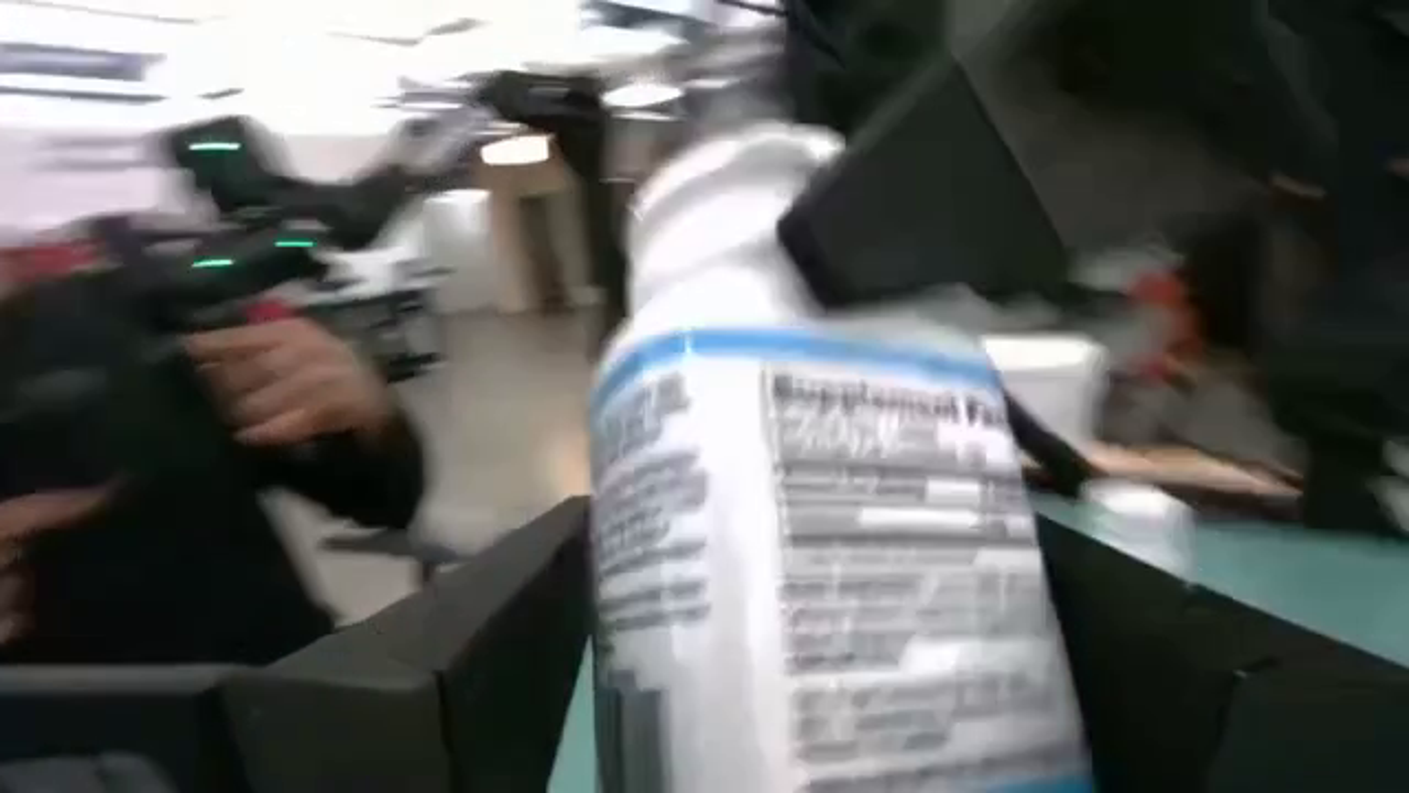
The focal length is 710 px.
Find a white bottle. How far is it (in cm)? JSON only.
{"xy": [833, 659], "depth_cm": 6.9}
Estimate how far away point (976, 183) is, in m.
0.09
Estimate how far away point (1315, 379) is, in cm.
42.3
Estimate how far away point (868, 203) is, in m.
0.08
